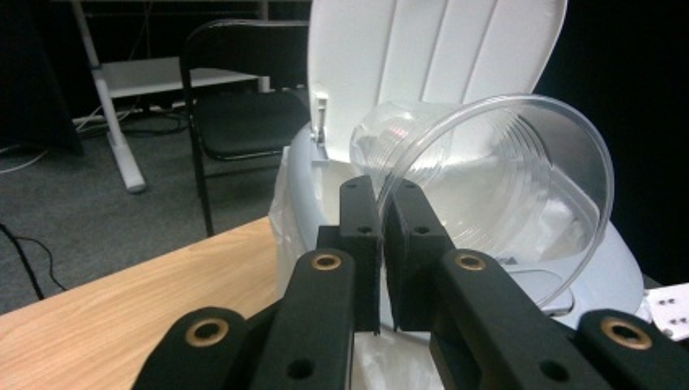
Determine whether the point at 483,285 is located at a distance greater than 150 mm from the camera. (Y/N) N
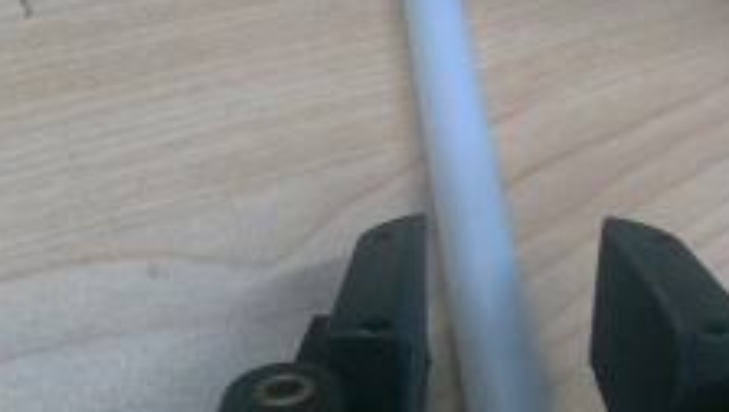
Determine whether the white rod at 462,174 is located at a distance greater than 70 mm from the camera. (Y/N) Y
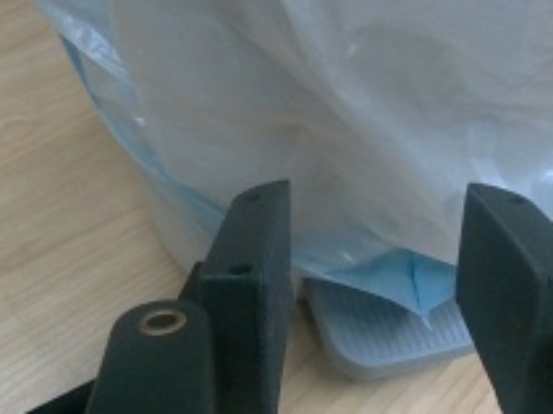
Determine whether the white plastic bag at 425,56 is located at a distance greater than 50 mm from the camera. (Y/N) Y
